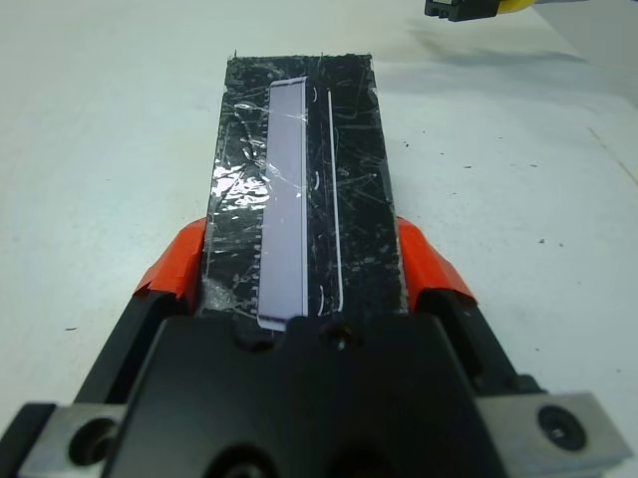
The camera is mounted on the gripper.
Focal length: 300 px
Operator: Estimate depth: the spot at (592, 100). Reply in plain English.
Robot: Close to 190 millimeters.
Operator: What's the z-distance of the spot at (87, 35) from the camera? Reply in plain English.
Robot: About 197 millimeters.
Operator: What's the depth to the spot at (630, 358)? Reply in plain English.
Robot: The camera is 96 millimeters from the spot at (630, 358).
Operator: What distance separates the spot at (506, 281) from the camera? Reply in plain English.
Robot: Estimated at 110 millimeters.
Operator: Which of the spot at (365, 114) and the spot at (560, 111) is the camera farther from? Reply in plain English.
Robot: I'd go with the spot at (560, 111).
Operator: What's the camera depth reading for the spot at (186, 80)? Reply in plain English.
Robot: That's 172 millimeters.
